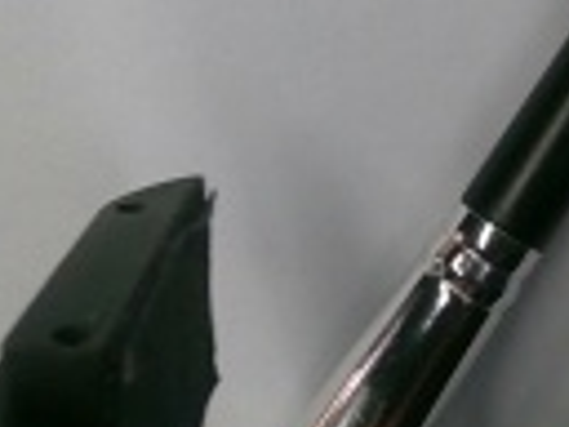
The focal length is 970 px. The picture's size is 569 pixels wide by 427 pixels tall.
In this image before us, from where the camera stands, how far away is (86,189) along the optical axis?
13.8cm

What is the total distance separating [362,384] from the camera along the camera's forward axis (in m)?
0.123

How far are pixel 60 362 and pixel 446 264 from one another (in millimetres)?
61

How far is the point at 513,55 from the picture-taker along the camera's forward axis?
0.123 m

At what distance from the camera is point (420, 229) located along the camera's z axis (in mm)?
129

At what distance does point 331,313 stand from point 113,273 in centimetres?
5.6

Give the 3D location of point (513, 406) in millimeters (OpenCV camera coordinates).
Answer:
(31, 26, 128)

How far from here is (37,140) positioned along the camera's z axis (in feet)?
0.456

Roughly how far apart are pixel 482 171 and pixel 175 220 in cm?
4.3

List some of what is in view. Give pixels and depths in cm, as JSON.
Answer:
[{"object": "brush", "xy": [397, 380], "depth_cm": 12.1}]

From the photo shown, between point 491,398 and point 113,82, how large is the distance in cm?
6.7

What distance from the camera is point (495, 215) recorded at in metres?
0.116

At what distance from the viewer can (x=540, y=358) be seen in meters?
0.127

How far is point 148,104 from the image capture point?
0.135 metres

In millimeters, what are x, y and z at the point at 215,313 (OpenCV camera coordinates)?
(-9, 14, 136)

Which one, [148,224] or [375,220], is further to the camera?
[375,220]
